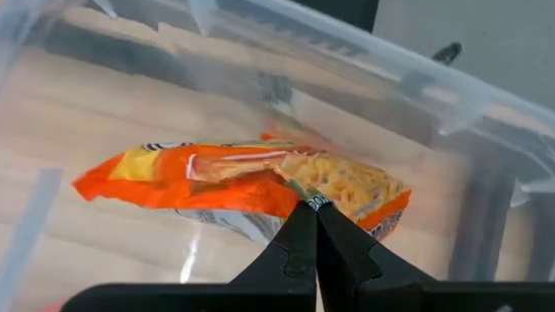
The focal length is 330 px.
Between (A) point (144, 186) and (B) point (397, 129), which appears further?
(B) point (397, 129)

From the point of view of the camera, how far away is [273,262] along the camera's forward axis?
65 mm

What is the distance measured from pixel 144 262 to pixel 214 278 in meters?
0.053

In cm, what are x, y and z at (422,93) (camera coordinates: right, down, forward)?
(10.8, -4.6, 24.1)

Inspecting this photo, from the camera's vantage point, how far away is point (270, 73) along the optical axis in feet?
0.806

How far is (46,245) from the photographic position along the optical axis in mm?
246

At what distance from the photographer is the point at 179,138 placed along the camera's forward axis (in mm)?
246

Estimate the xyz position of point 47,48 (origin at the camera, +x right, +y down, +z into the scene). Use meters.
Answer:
(-0.177, -0.083, 0.255)

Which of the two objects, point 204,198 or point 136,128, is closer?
point 204,198

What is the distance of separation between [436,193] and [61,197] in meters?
0.278

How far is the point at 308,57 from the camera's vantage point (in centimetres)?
24.5

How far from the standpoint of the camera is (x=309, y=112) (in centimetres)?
24.3

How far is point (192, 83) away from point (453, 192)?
209mm

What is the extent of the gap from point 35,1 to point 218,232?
0.225 m

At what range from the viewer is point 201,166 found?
0.420 feet

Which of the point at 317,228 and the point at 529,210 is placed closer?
the point at 317,228

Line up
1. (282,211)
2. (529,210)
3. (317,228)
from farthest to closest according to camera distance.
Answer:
1. (529,210)
2. (282,211)
3. (317,228)

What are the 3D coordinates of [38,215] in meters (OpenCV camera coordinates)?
(-0.179, 0.044, 0.248)

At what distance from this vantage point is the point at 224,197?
0.125 metres

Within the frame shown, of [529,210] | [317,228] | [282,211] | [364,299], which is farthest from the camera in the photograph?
[529,210]

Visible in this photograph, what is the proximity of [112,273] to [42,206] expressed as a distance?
0.073m

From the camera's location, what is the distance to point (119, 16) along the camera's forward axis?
0.252m

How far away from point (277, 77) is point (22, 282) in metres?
0.242
